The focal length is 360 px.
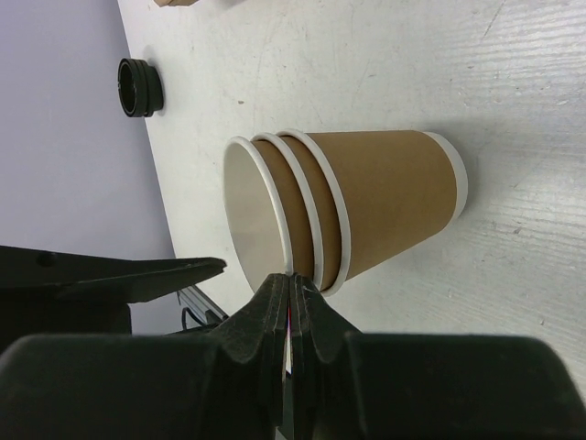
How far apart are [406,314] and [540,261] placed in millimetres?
111

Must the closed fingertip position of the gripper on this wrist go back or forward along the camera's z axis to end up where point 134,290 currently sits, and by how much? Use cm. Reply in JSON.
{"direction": "forward", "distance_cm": 3.6}

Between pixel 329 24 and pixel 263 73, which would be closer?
pixel 329 24

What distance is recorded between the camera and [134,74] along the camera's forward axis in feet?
1.779

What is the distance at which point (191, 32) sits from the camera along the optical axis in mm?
437

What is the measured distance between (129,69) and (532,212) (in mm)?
576

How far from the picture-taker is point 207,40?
0.413 metres

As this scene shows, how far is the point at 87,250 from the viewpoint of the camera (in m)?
0.742

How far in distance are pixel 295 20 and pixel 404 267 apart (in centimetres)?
21.0

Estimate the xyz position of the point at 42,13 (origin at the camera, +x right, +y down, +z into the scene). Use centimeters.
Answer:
(-43.5, -35.9, 62.4)

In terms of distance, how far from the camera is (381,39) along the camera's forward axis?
227 mm

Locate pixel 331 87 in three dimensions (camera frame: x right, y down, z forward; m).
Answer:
(0.031, -0.100, 0.274)

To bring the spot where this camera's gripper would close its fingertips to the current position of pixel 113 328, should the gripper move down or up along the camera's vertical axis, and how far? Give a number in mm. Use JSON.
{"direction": "down", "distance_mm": 45}

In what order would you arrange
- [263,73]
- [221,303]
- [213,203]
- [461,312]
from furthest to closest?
[221,303] > [213,203] > [263,73] > [461,312]

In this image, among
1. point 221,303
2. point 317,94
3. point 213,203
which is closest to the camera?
point 317,94

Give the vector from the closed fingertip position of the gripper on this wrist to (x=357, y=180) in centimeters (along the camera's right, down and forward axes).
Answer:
(3.1, -3.5, 0.4)

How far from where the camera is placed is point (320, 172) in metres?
0.150

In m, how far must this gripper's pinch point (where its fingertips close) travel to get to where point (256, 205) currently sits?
0.072

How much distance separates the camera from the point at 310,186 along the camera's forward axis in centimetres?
14.5

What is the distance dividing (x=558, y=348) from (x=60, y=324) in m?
0.262

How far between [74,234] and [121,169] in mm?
160

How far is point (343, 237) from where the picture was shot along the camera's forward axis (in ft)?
0.494

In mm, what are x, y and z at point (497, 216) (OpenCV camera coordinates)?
(114, -1, 198)

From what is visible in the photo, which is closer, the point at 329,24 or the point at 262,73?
the point at 329,24

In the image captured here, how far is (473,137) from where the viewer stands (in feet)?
0.645

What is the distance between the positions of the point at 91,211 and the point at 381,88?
683 mm

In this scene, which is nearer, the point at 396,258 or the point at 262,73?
the point at 396,258
